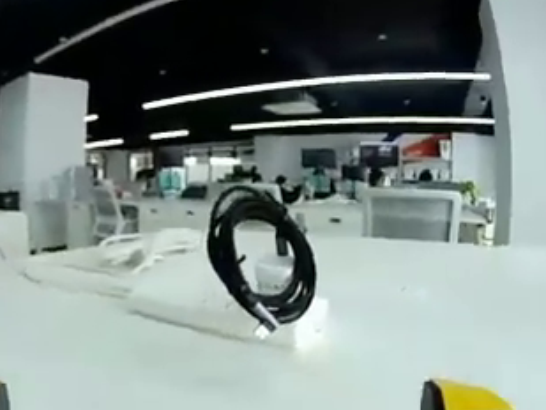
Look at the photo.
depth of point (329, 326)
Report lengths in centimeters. Approximately 37 centimeters.
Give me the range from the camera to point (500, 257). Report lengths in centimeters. Approximately 79 centimeters.
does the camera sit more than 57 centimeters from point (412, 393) No.
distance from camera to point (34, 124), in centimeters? Approximately 374 centimeters.
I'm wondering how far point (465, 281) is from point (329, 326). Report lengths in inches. Approximately 13 inches.
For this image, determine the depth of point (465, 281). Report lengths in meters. Approximately 0.57 meters.
